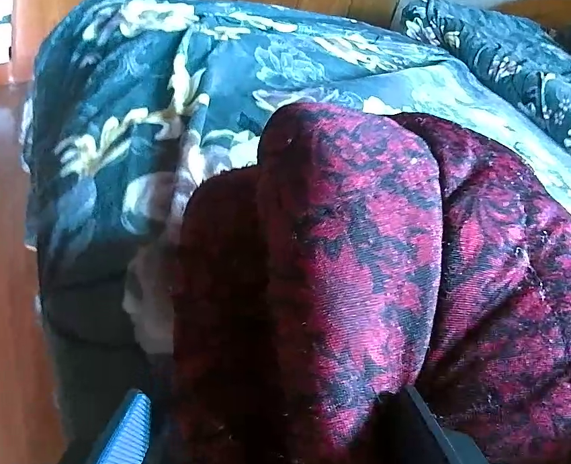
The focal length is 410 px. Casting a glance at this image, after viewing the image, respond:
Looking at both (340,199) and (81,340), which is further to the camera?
(81,340)

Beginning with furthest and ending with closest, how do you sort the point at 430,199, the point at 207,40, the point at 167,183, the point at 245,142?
the point at 207,40
the point at 245,142
the point at 167,183
the point at 430,199

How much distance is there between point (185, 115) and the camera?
38.2cm

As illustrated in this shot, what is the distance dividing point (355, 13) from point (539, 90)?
5.344 feet

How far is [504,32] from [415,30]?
0.421 metres

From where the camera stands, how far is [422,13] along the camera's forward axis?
4.058ft

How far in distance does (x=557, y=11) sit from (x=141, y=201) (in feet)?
6.778

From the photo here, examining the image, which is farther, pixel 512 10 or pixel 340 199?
pixel 512 10

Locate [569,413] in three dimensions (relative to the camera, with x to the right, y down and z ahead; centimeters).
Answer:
(9.7, 5.7, 10.6)

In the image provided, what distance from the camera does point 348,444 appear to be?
97 millimetres

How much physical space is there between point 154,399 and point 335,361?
0.377 ft

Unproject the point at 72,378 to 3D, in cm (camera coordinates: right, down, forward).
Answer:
(-11.5, 7.6, 19.3)

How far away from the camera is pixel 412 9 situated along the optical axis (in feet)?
4.145

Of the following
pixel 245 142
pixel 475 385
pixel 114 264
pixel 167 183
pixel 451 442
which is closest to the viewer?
pixel 451 442

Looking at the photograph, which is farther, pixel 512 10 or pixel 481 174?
pixel 512 10

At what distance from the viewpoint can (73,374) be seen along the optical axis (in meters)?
0.194

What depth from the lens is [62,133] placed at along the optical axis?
0.355m

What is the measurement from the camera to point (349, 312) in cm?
11.5

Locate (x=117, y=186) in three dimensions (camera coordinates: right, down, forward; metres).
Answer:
(-0.125, -0.037, 0.293)

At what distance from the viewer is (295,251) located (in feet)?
0.407

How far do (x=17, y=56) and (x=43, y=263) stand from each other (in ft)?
6.027

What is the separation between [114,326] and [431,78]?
815 millimetres

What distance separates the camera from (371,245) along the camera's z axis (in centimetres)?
12.6
